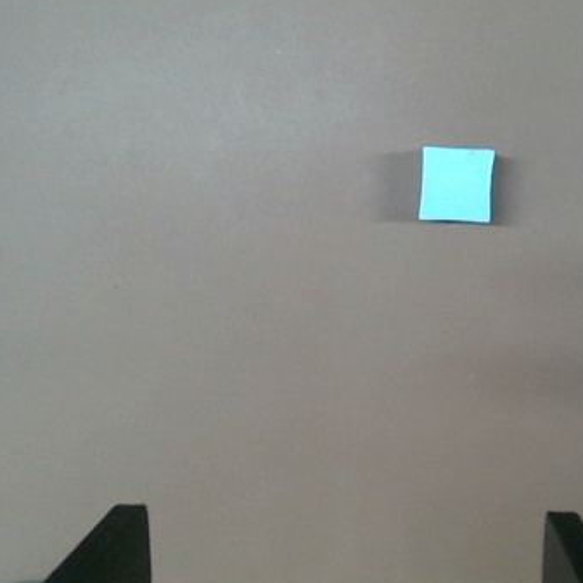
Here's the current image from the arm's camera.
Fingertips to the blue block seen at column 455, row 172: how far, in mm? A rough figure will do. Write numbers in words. four hundred seventeen millimetres
